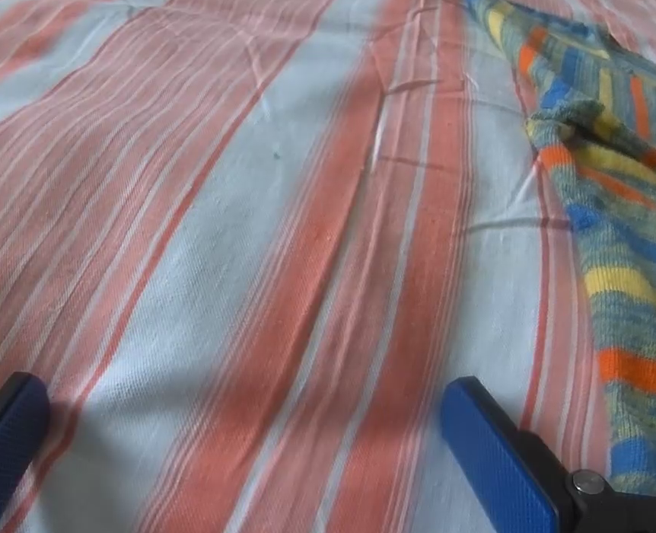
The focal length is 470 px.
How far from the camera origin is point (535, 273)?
0.128 metres

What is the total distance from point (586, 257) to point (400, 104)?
88 mm

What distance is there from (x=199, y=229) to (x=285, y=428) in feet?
0.186

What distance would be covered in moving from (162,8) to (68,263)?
15.7 centimetres

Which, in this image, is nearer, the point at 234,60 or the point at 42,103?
the point at 42,103

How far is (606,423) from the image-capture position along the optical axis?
0.103 meters

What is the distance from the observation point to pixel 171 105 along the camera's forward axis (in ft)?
0.491

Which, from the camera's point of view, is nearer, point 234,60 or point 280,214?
point 280,214

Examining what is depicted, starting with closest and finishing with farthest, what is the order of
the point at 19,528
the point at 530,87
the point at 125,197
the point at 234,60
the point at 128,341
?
the point at 19,528 < the point at 128,341 < the point at 125,197 < the point at 234,60 < the point at 530,87

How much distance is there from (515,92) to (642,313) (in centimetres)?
11.9

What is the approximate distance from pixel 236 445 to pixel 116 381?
29 mm

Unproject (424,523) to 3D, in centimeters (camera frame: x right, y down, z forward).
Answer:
(2.2, 5.2, 8.5)

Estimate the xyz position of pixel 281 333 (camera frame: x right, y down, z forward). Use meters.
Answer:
(-0.010, 0.015, 0.106)

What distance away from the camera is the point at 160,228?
118mm

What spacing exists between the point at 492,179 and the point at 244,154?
0.271ft

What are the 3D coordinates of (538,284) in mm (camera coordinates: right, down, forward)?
(61, 5, 126)

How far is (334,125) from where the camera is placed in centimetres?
15.5

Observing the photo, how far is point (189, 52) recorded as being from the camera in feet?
0.568

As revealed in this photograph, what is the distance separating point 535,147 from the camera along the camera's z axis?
165 mm

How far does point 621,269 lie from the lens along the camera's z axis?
12.3cm

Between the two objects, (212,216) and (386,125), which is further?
(386,125)

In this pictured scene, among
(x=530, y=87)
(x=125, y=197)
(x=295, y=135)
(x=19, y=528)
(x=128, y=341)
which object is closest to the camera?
(x=19, y=528)

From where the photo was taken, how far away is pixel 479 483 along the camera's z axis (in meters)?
0.084
